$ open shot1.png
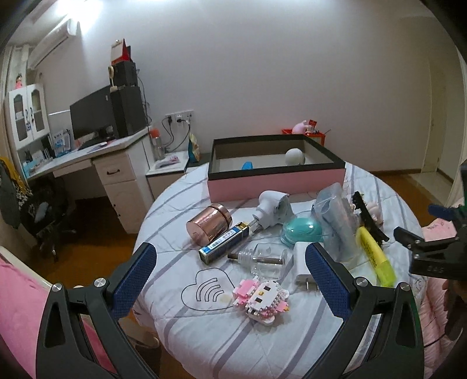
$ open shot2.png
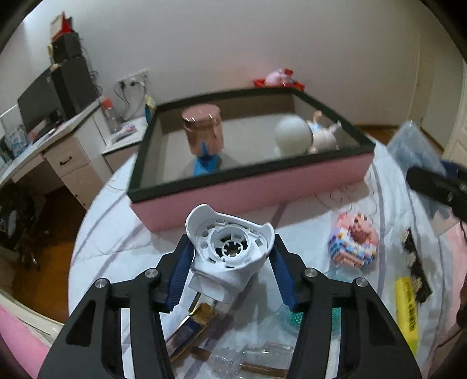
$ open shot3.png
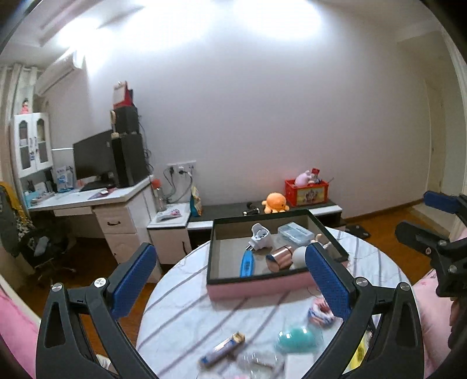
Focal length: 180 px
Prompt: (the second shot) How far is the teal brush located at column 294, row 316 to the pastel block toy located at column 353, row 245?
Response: 7.7cm

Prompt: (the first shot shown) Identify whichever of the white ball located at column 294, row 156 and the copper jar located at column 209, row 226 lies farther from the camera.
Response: The white ball

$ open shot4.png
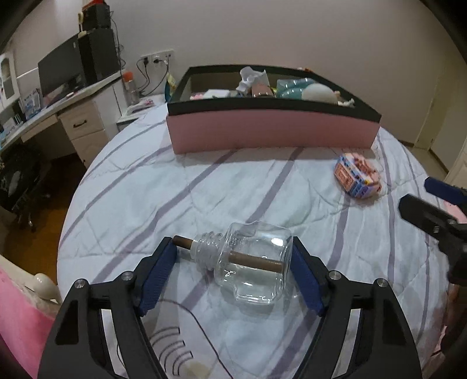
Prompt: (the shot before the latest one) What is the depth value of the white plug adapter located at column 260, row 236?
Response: 41.8cm

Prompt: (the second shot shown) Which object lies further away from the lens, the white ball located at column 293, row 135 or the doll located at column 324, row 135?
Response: The doll

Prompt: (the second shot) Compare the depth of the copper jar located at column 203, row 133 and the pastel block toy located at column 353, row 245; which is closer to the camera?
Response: The pastel block toy

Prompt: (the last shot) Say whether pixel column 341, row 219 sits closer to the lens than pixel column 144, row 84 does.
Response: Yes

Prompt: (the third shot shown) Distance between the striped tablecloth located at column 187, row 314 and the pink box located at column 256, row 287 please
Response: 13.7cm

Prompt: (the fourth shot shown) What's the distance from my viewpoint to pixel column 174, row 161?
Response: 17.7cm

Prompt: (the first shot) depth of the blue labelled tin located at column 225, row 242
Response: 22.5cm

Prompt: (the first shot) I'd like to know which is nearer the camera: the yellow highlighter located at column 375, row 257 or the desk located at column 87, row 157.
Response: The yellow highlighter

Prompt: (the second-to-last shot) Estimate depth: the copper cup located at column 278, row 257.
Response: 33.2cm

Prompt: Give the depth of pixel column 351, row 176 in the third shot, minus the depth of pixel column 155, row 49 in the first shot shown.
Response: 48.3cm

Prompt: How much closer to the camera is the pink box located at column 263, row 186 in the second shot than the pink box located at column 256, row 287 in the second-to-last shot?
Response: 12.3cm

